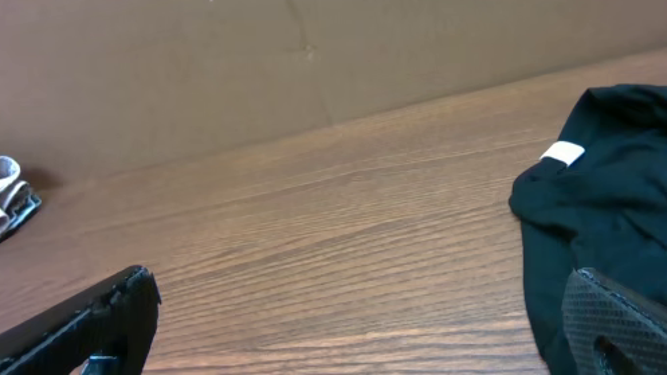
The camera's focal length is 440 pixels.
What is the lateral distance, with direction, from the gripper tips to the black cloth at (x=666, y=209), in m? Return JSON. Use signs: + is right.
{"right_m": 0.204}
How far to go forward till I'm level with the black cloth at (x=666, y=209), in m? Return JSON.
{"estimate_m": 0.171}
